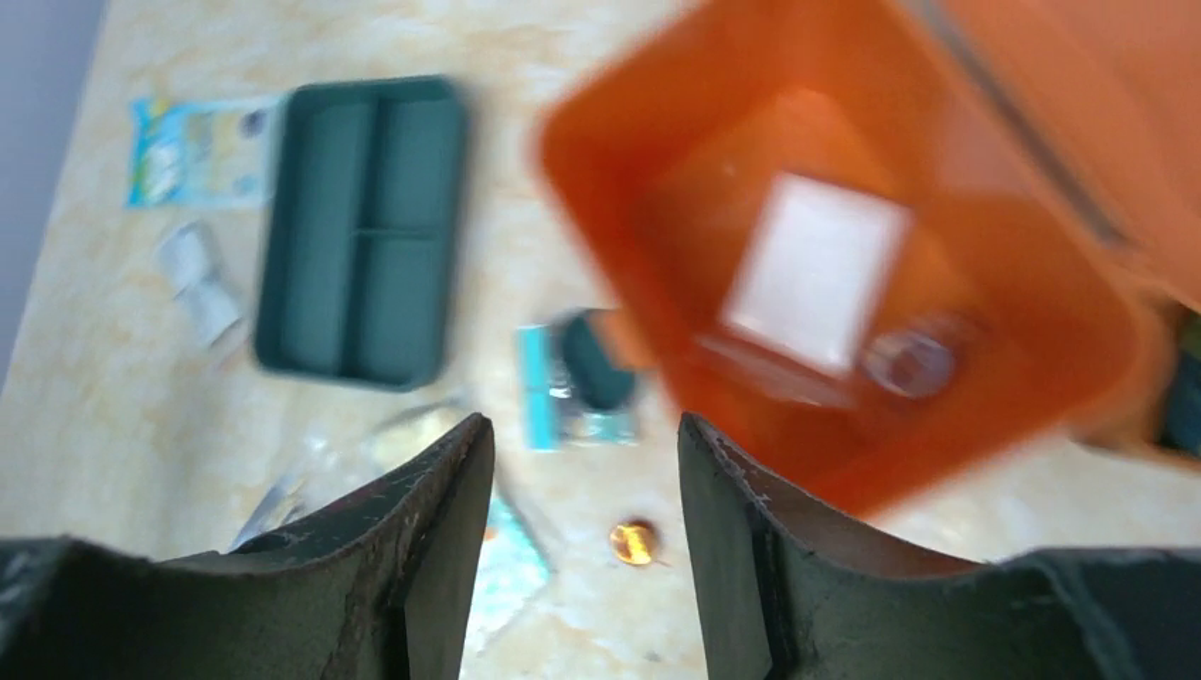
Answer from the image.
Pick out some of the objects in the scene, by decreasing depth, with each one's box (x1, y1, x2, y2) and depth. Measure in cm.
1. blue and yellow packet: [127, 96, 280, 208]; 50.6 cm
2. dark green divided tray: [254, 76, 467, 391]; 43.9 cm
3. blue and white packet: [466, 490, 551, 653]; 39.0 cm
4. orange plastic box: [541, 0, 1164, 513]; 36.7 cm
5. small orange object: [609, 520, 659, 567]; 36.4 cm
6. white paper: [724, 174, 909, 378]; 32.6 cm
7. black round object: [558, 310, 636, 412]; 26.9 cm

